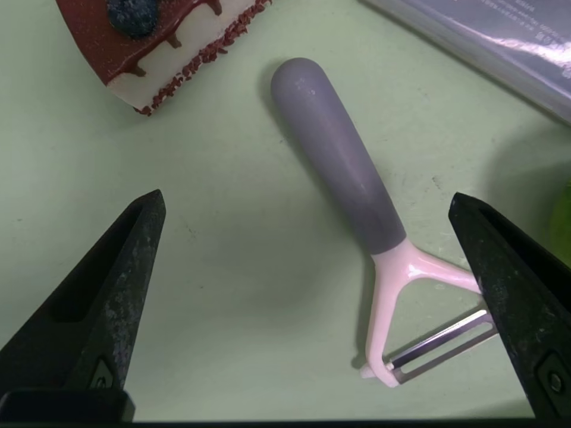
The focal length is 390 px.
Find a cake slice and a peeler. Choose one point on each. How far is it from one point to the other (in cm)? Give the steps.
Cake slice: at (147, 40), depth: about 12.6 cm
Peeler: at (306, 98), depth: about 14.7 cm
Offset across the image: about 5.5 cm
Depth offset = 14.7 - 12.6 = 2.1 cm
Distance = sqrt(offset across the image^2 + depth offset^2) = sqrt(5.5^2 + 2.1^2) = 5.9 cm
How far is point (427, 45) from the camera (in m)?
0.16
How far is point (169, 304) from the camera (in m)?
0.18
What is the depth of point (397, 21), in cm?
16.3
